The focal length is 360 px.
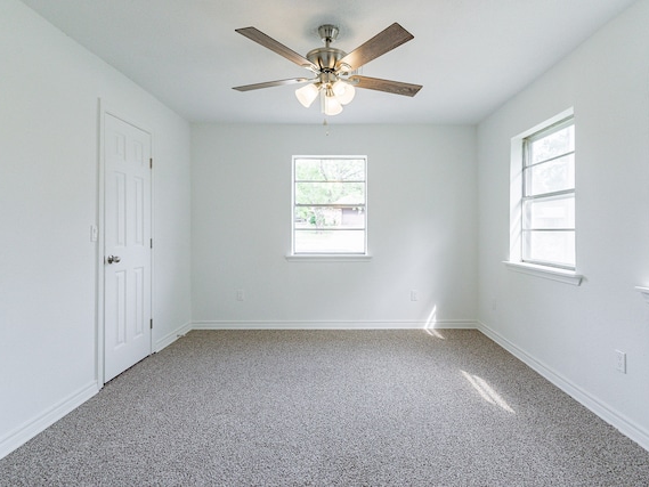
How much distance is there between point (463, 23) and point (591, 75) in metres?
0.94

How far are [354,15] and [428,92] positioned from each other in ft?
4.67

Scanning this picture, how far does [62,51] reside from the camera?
239 centimetres

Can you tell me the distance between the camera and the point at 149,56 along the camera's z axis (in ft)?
8.81

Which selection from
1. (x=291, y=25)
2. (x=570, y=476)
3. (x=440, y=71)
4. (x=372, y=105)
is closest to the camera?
(x=570, y=476)

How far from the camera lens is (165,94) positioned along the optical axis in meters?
3.42

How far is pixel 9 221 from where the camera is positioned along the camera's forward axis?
199cm

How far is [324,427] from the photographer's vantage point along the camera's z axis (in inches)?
85.4

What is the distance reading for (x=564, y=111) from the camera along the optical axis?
263 cm

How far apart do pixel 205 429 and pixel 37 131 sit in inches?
79.3

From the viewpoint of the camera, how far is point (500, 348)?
11.8 ft

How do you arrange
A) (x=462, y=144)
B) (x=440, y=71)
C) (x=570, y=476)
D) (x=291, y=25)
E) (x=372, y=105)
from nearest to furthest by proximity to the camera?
1. (x=570, y=476)
2. (x=291, y=25)
3. (x=440, y=71)
4. (x=372, y=105)
5. (x=462, y=144)

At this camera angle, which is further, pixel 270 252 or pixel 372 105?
pixel 270 252

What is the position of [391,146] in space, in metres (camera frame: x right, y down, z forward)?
(0.81, -1.16, 4.33)

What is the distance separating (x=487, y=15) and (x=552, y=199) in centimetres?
160

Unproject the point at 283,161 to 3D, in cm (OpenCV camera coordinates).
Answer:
(-49, -98, 435)

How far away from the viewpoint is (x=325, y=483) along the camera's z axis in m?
1.68

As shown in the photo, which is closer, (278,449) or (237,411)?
(278,449)

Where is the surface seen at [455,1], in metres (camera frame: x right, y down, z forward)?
(0.73, -1.35, 2.00)

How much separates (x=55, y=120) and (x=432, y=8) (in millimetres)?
2396

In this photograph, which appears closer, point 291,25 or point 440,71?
point 291,25

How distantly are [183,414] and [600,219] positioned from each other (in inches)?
116

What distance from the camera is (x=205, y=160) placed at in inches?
172
